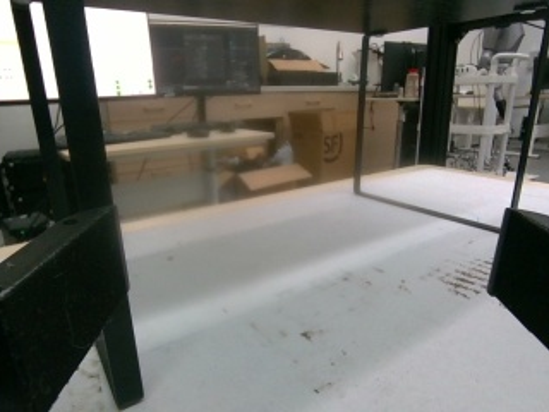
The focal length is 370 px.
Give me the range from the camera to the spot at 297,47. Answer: 10.6 feet
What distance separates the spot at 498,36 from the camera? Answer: 9.8 feet
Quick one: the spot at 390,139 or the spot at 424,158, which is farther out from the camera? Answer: The spot at 390,139
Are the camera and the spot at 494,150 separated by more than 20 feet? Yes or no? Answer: No
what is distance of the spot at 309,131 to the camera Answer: 8.7 feet
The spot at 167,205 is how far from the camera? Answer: 5.9 feet
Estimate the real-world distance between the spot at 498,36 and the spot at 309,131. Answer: 5.8 feet
